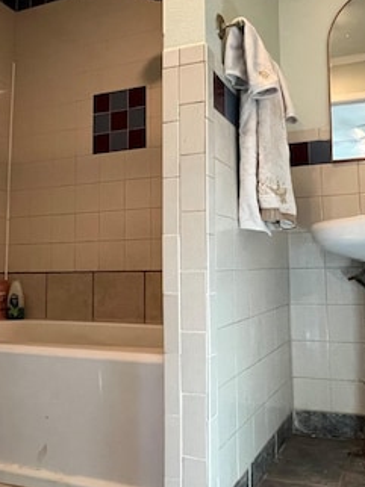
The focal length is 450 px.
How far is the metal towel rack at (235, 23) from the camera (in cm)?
131.9
